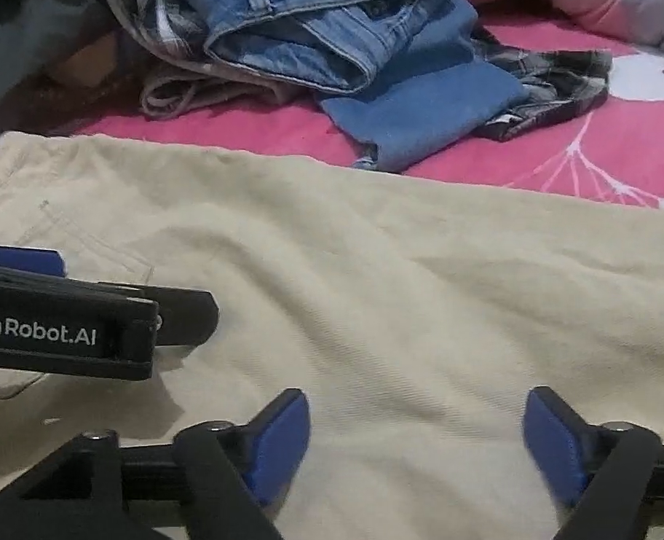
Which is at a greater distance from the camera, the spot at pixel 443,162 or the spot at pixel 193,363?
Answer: spot at pixel 443,162
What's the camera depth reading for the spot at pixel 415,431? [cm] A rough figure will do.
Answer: 14
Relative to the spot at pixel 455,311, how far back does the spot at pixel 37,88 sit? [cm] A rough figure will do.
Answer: 22
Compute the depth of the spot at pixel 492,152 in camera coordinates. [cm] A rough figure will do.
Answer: 30
